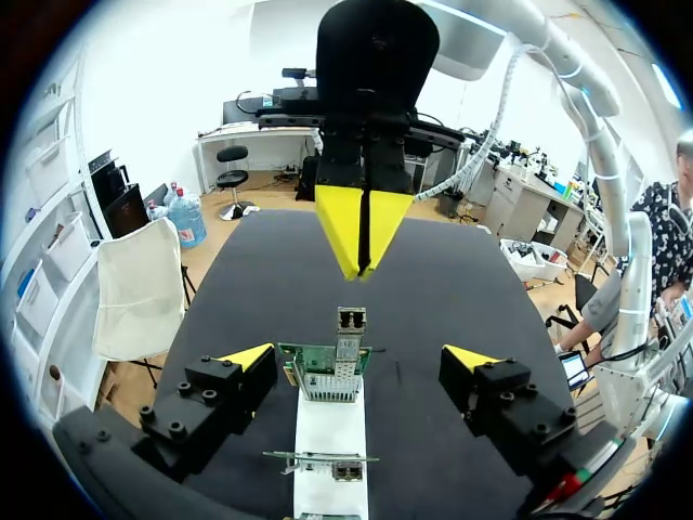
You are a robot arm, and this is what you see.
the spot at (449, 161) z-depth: 95.1 in
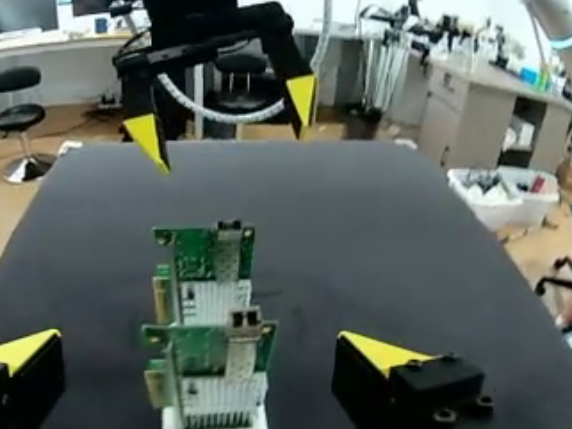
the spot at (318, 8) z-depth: 103.7 in
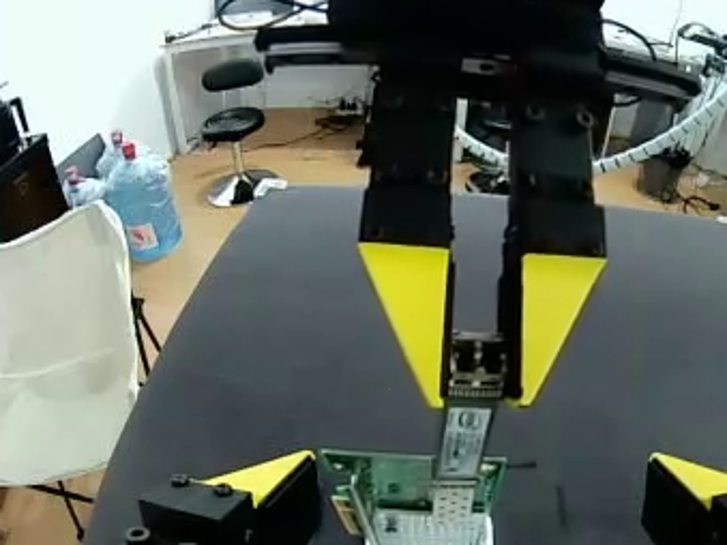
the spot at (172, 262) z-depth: 72.1 in
